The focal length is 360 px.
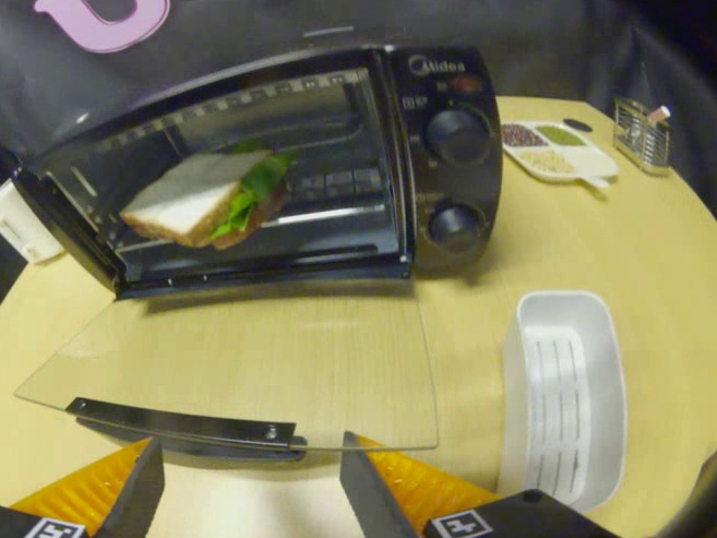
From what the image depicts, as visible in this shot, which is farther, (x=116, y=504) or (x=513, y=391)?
(x=513, y=391)

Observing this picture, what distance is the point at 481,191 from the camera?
0.726ft

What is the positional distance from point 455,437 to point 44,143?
1007 millimetres

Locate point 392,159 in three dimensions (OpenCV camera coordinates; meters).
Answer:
(0.024, -0.076, 0.210)

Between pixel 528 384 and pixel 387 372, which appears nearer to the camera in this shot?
pixel 528 384

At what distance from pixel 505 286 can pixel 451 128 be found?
0.157 metres

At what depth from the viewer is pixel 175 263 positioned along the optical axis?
29.0 cm

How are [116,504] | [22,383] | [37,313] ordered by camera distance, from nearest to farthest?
[116,504] < [22,383] < [37,313]

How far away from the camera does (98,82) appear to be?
19.83 inches

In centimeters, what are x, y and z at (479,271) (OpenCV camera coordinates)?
(10.4, 0.0, 29.4)

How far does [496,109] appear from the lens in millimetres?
178

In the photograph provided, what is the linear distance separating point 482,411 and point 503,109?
526mm

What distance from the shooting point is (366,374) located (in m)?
0.247

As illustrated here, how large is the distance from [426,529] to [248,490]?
0.187 metres

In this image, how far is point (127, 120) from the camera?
174mm

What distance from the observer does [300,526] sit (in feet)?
0.577

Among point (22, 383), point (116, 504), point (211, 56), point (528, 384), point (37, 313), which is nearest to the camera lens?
point (116, 504)

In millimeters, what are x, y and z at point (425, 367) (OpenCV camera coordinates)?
(50, 77, 244)

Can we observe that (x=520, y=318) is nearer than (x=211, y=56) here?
Yes

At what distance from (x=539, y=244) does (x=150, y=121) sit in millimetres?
326

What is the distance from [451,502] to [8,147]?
1.095 meters

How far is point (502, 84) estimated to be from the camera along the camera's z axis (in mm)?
554

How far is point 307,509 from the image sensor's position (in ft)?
0.609
